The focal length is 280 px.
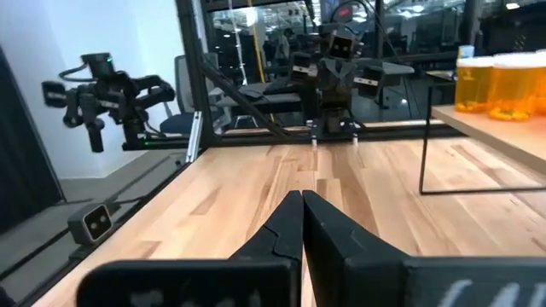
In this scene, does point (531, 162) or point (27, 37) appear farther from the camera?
point (27, 37)

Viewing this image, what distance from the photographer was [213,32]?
3.830 m

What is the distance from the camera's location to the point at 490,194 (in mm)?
440

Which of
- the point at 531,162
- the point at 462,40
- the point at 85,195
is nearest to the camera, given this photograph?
the point at 531,162

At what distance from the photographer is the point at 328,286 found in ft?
0.230

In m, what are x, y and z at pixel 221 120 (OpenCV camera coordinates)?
(-0.174, -0.099, 0.841)

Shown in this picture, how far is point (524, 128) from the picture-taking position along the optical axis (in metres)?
0.282

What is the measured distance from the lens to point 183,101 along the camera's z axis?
9.717 ft

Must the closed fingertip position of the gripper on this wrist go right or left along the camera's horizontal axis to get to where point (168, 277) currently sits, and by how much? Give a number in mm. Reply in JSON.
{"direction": "left", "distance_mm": 24}

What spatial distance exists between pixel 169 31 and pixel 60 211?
218.5cm

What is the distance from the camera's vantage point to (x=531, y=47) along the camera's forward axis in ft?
6.308

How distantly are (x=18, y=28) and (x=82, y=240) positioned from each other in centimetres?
263.0

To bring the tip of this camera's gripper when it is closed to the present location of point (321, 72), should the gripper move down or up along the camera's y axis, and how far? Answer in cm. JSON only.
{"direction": "up", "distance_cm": 17.9}

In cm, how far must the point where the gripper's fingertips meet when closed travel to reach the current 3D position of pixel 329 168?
49.5

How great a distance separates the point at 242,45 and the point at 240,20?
1.112 ft

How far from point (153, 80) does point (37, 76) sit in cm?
207.3

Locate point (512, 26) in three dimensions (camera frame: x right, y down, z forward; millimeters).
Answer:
(1647, -897, 1927)

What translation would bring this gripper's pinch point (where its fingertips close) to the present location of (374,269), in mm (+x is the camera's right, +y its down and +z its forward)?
(5, 1, -64)

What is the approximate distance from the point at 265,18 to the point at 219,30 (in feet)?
2.191

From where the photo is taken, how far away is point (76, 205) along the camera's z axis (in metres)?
2.451

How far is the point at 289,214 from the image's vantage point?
0.081 m

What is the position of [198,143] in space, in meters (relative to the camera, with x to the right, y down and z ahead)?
(-0.219, -0.026, 0.753)

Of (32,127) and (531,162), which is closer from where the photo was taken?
(531,162)

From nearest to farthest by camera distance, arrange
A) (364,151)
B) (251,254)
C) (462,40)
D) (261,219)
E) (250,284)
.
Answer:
(250,284), (251,254), (261,219), (364,151), (462,40)

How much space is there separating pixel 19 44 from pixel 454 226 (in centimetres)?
298.5

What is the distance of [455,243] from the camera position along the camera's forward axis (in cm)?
34.4

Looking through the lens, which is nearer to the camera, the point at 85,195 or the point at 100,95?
the point at 100,95
